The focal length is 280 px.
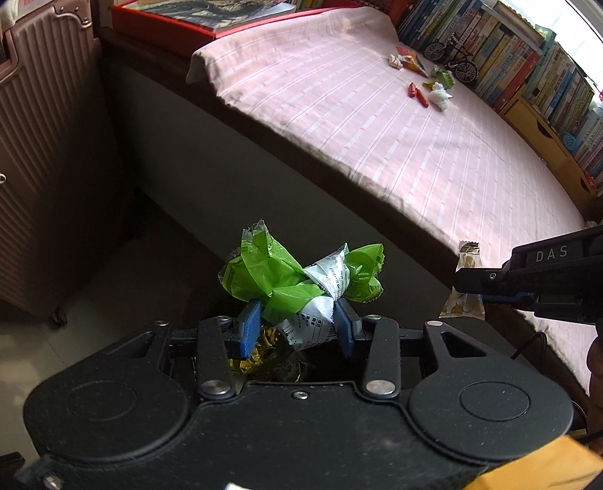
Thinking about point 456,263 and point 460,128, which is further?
point 460,128

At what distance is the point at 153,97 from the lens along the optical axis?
0.427m

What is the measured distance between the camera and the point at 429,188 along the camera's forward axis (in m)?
0.308

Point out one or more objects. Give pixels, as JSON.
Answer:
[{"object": "bin", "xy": [279, 362]}]

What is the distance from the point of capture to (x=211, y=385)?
2.34 inches

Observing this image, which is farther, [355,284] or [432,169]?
[432,169]

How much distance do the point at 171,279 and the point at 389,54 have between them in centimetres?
84.0

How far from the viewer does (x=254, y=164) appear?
42.5 centimetres

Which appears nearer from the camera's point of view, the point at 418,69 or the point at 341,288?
the point at 341,288

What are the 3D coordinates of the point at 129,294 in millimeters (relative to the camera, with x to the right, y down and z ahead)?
(-518, 172, 734)

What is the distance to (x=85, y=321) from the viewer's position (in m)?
0.648

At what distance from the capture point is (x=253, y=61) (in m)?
0.308

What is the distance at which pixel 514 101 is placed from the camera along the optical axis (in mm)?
527

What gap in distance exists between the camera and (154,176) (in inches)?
27.19

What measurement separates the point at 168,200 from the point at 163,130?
0.288m

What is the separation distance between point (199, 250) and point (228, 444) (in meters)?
0.863

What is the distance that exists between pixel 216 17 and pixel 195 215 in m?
0.504

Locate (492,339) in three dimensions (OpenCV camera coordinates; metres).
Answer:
(0.324, 0.172, 0.370)
